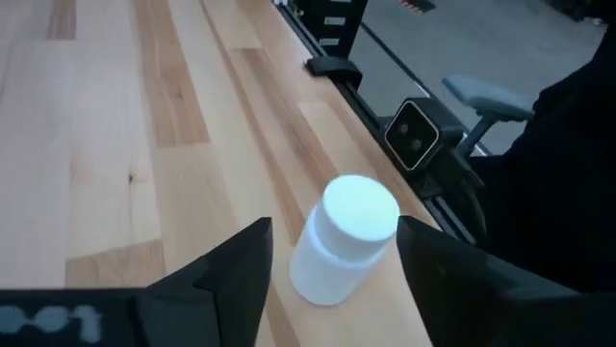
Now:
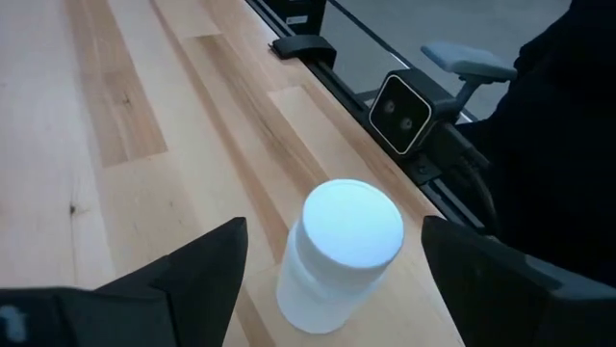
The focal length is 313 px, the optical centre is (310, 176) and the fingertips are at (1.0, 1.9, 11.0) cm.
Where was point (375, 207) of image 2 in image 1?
[379, 199]
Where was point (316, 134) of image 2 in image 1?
[335, 143]
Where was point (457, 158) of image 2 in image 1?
[458, 178]
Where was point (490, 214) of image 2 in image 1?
[482, 230]
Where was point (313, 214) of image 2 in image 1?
[330, 196]
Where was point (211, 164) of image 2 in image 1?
[244, 157]
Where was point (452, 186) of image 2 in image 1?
[452, 204]
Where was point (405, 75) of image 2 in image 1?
[420, 102]
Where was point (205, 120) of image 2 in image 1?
[243, 120]
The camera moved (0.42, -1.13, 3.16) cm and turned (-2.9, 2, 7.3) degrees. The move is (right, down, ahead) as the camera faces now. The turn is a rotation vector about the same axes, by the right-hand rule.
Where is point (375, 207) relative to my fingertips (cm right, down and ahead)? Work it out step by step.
Match in image 1: (379, 199)
Lens distortion: small
Without the rotation = (379, 199) rotated by (2.9, -2, -7.3) degrees = (369, 175)
Parallax in y = 175 − 207 = -32 px
Pixels from centre = 175 − 176 = -1 px
Depth = (focal length × move down − pixels from centre × move ahead) / parallax = (313 × (-1.13) − (-1) × 3.16) / (-32) = (-353.69 − (-3.16)) / (-32) = -350.53 / (-32) = 11.0 cm
Right of the camera = (x − centre x) × depth / focal length = (375 − 310) × 11.0 / 313 = 2.3 cm
Down from the camera = (y − centre y) × depth / focal length = (207 − 176) × 11.0 / 313 = 1.1 cm
From the fingertips = (right, down, depth) − fingertips = (2.3, 1.1, 11.0) − (1.0, 1.9, 11.0) = (1.3, -0.8, 0.0) cm
Between the fingers? yes
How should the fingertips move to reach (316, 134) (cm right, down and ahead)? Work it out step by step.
Match in image 1: (335, 143)
Lens distortion: small
Without the rotation = (335, 143) rotated by (2.9, -2, -7.3) degrees = (319, 125)
Parallax in y = 125 − 134 = -9 px, too small to triangulate
Depth by eye ≈ 23.5 cm
Right of the camera = (x − centre x) × depth / focal length = (316 − 310) × 23.5 / 313 = 0.5 cm
Down from the camera = (y − centre y) × depth / focal length = (134 − 176) × 23.5 / 313 = -3.2 cm
From the fingertips = (right, down, depth) − fingertips = (0.5, -3.2, 23.5) − (1.0, 1.9, 11.0) = (-0.5, -5.1, 12.5) cm
Between the fingers? no
